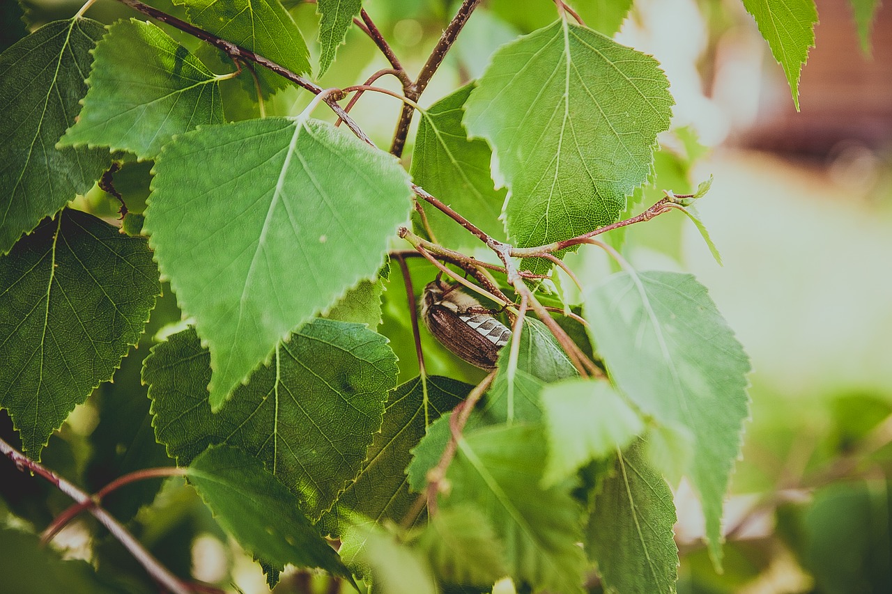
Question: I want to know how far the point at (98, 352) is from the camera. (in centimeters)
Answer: 16 centimeters

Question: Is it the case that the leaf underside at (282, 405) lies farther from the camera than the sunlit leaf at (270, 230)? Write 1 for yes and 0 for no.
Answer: 1

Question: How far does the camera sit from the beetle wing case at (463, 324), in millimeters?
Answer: 168 millimeters

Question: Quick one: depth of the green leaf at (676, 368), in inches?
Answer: 5 inches

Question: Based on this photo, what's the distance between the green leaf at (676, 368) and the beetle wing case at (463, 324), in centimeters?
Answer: 5 centimeters

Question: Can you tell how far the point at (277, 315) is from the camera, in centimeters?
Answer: 12 centimeters

